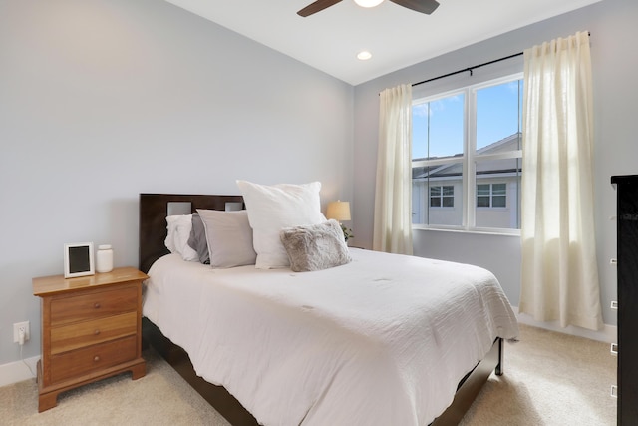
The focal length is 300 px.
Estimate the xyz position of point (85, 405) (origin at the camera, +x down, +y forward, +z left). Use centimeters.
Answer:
(103, 163, 125)

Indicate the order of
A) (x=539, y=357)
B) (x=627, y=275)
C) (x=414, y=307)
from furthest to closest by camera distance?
(x=539, y=357) → (x=414, y=307) → (x=627, y=275)

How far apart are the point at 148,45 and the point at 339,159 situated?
237 centimetres

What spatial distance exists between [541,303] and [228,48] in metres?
3.56

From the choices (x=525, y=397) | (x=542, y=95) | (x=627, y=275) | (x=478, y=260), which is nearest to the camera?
(x=627, y=275)

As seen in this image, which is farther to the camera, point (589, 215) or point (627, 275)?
point (589, 215)

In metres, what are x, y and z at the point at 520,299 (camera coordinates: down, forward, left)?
(0.78, 2.74, -1.83)

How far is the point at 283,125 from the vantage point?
3281mm

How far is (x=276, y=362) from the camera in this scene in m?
1.13

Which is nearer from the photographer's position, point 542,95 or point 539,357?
point 539,357

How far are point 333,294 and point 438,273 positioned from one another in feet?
2.37

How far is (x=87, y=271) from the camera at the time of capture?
1934mm

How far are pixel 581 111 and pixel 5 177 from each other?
13.2 ft

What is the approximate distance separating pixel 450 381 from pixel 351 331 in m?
0.48

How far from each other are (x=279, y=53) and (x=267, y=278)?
8.48 ft

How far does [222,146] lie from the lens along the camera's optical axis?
109 inches

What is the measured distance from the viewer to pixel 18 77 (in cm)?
182

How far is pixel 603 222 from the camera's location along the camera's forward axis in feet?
7.82

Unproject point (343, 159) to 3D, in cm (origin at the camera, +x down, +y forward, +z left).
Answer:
(-72, 404, -33)

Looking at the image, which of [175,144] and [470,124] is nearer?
[175,144]

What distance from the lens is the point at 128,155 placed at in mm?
2217

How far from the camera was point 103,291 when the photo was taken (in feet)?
5.78

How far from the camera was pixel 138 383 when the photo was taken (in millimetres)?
1824
